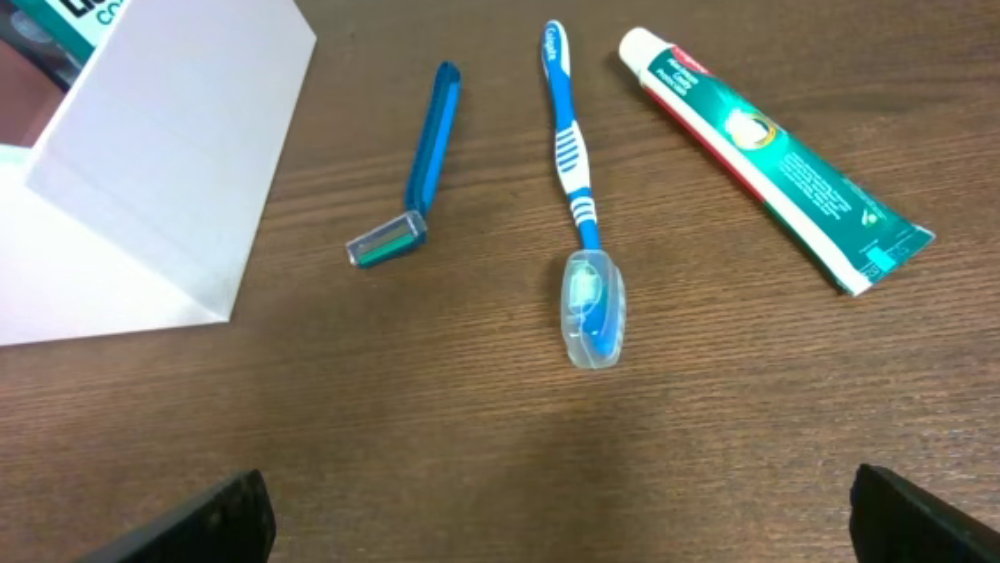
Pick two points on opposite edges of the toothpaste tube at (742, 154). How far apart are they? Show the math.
Physical span ≈ 12.5 cm
Opposite edges: (638, 78), (896, 267)
Span in pixels = sqrt((896 - 638)^2 + (267 - 78)^2) = 320 px
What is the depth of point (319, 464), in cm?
20.2
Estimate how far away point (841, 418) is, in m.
0.173
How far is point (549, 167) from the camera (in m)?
0.249
